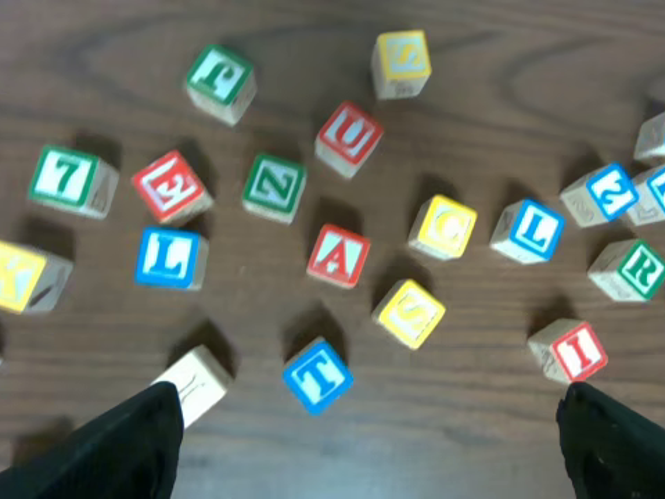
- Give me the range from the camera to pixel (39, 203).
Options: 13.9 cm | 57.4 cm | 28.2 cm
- 28.2 cm
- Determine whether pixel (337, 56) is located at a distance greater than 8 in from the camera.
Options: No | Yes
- Yes
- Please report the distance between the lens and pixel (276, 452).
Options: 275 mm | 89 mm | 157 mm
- 275 mm
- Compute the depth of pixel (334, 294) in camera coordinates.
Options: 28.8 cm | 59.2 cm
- 28.8 cm
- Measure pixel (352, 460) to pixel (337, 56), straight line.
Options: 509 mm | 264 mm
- 264 mm
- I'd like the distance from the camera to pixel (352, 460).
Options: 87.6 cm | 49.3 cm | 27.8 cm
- 27.8 cm
